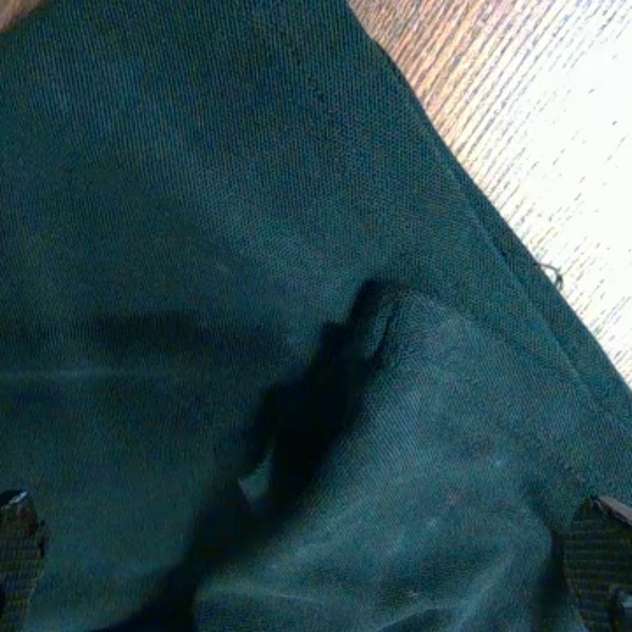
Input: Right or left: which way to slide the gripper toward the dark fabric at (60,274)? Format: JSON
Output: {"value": "left"}
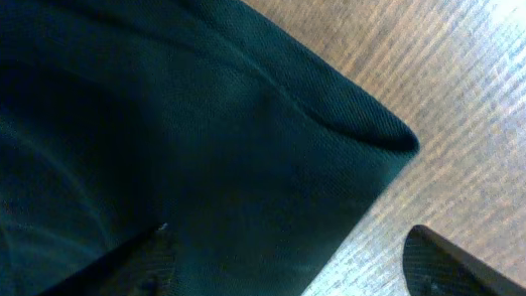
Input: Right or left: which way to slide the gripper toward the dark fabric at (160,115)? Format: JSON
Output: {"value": "left"}
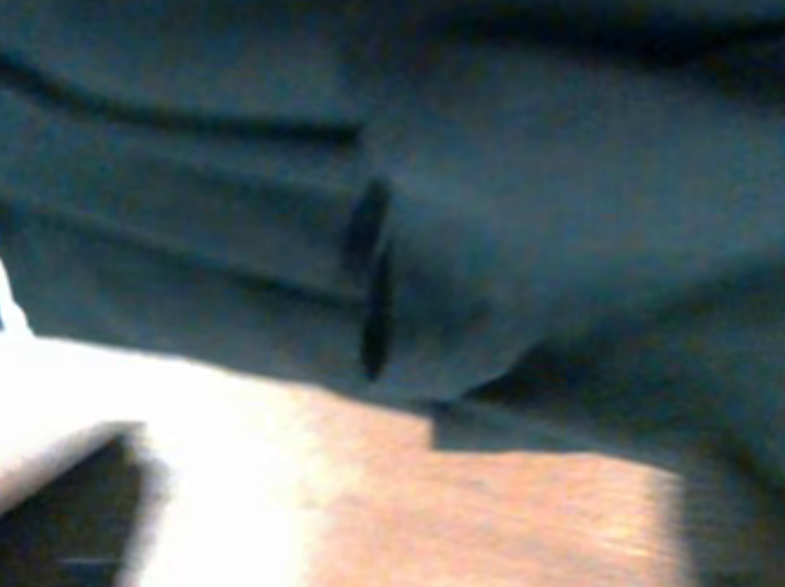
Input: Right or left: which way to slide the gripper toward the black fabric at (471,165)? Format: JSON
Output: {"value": "right"}
